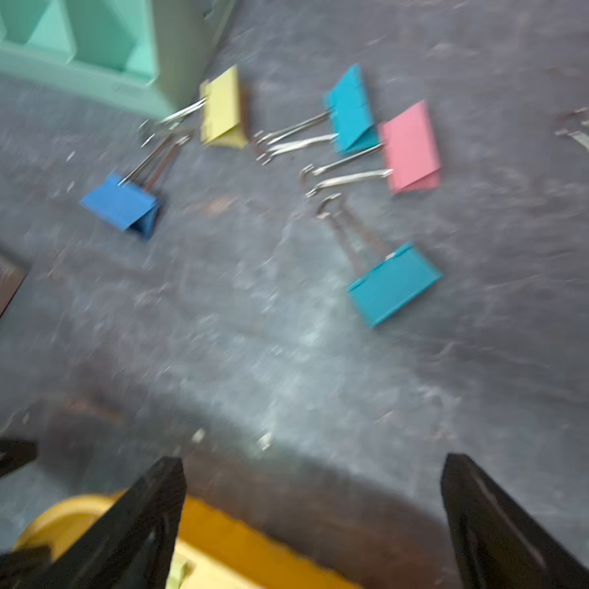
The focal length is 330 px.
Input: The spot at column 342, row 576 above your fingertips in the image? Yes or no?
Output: No.
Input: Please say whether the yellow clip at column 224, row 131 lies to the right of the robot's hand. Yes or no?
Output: No
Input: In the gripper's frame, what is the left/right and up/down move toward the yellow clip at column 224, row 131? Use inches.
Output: Go 3 in left and 3 in up.
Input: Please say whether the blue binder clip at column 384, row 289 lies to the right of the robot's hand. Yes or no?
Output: Yes
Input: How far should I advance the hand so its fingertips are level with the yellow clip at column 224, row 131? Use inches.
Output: 9 in along the approach axis.
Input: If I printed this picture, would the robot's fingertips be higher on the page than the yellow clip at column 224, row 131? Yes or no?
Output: No.
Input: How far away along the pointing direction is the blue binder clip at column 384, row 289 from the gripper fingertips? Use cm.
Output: That'd be 13 cm.
